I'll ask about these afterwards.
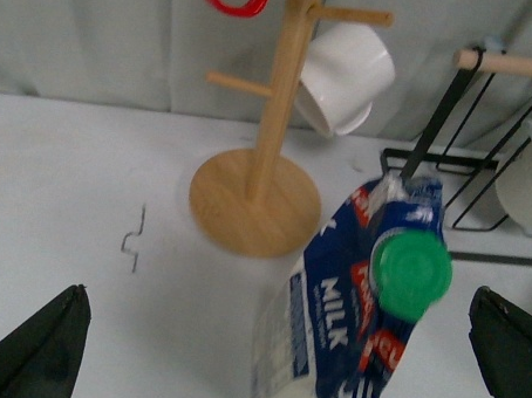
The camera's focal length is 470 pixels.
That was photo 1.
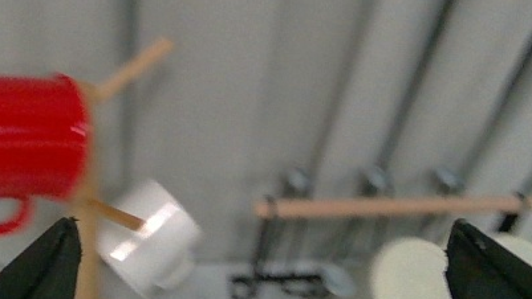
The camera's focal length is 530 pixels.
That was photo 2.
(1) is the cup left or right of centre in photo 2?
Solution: left
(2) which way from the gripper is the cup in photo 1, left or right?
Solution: right
